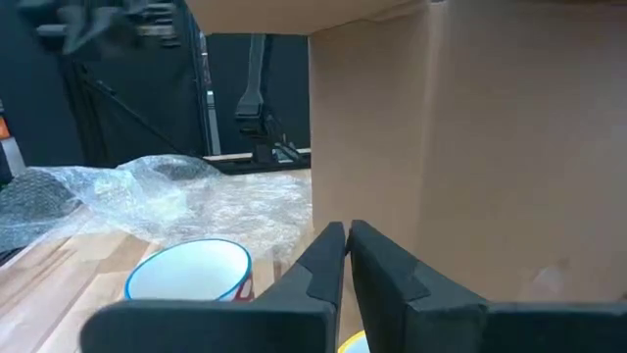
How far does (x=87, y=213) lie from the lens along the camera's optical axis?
1.893 feet

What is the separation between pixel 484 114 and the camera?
0.615ft

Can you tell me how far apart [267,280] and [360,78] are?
0.252 meters

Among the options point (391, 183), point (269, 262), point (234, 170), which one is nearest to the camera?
point (391, 183)

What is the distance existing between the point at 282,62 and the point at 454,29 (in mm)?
1019

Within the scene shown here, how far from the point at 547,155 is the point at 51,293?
514 millimetres

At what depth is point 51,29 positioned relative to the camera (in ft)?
1.288

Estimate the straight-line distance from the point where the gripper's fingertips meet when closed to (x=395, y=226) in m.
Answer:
0.131

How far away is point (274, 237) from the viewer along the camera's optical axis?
0.467 m

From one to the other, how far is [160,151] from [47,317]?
541 millimetres

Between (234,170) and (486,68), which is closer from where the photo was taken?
(486,68)

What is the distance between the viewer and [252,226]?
50.3 centimetres

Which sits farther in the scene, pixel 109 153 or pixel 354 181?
pixel 109 153

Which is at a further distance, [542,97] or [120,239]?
[120,239]

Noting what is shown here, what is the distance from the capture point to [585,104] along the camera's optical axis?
0.666 feet

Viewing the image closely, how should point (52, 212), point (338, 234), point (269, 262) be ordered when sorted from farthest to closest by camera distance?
point (52, 212), point (269, 262), point (338, 234)

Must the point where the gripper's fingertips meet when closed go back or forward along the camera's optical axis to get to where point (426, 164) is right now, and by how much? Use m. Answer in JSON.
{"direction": "forward", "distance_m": 0.080}

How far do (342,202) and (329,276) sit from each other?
261 millimetres

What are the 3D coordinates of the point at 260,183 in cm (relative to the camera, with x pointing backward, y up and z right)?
(-68.0, -1.1, -11.9)

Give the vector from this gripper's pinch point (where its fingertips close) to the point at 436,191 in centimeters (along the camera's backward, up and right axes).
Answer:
(-9.0, 1.0, 6.5)

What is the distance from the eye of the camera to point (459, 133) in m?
0.188

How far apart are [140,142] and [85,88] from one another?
161mm

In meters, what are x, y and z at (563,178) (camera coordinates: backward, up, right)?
(-0.221, 0.000, 0.174)

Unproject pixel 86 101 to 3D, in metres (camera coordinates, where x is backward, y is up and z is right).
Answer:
(-0.701, 0.172, -0.511)

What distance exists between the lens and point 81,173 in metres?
0.553

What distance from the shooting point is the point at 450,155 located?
0.192m

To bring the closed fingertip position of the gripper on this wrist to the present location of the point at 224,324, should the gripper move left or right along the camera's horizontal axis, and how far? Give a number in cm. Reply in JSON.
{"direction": "left", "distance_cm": 2.0}
